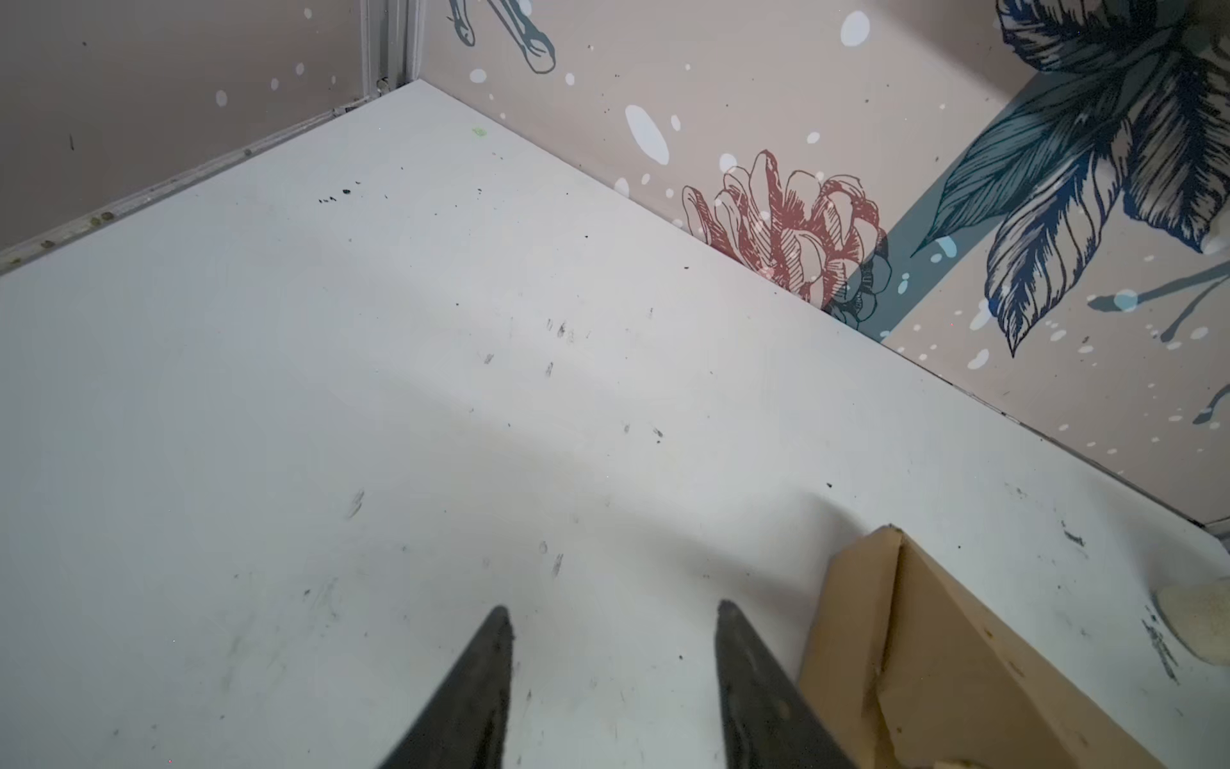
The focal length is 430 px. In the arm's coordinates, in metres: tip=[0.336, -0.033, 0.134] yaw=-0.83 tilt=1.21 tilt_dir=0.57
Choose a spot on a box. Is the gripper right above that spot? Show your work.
Box: at (924, 684)
Where the gripper would land: (491, 696)
Error right in the picture ≈ 0.168 m
Error up in the picture ≈ 0.002 m
Picture right, in the arm's axes = (cos(yaw), sin(yaw)) = (cos(-0.83), sin(-0.83)) = (0.675, -0.738)
Picture up, in the arm's axes = (-sin(yaw), cos(yaw)) = (0.738, 0.675)
Move = error right · picture right + error up · picture up = 0.168 · (0.675, -0.738) + 0.002 · (0.738, 0.675) = (0.115, -0.123) m
New position = tip + move = (0.336, -0.033) + (0.115, -0.123) = (0.451, -0.156) m
Distance to move = √(0.115² + (-0.123)²) = 0.168 m
Lined up (within 0.02 m)? 0.168 ≥ 0.02, so no
